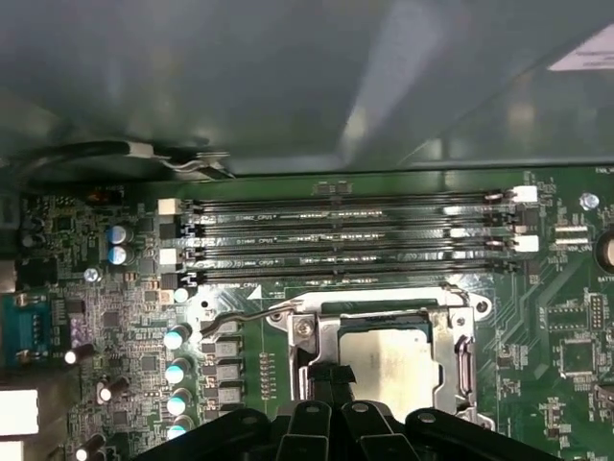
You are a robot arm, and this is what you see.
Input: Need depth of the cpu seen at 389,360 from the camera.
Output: Around 16.7 centimetres.
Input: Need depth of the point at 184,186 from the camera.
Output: Around 17.3 centimetres.
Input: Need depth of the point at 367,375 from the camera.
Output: Around 16.7 centimetres.
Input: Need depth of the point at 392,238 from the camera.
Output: Around 17.3 centimetres.
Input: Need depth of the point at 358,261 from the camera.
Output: Around 17.3 centimetres.
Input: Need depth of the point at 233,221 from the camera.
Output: Around 17.2 centimetres.
